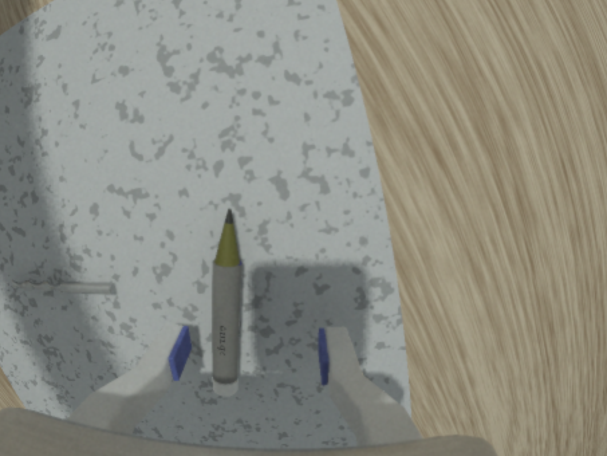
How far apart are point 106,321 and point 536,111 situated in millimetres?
233

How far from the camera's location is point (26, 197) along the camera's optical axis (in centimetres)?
13.6

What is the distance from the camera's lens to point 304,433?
173 millimetres

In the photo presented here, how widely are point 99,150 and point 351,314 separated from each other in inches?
5.27

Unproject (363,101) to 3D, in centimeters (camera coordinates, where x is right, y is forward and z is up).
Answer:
(2.4, 13.2, 5.0)

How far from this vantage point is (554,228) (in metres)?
0.148

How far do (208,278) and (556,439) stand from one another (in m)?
0.290

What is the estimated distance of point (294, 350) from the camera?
0.519ft

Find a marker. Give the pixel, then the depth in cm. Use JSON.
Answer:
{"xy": [225, 311], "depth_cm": 13.9}

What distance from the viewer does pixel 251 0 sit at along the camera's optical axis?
0.119m

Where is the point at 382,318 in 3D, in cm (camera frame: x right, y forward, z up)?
(3.6, 15.5, -4.2)

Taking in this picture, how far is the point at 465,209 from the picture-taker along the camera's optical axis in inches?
5.69

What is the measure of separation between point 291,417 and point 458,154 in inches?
6.09

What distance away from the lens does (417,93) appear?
0.132 metres

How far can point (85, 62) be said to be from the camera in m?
0.122
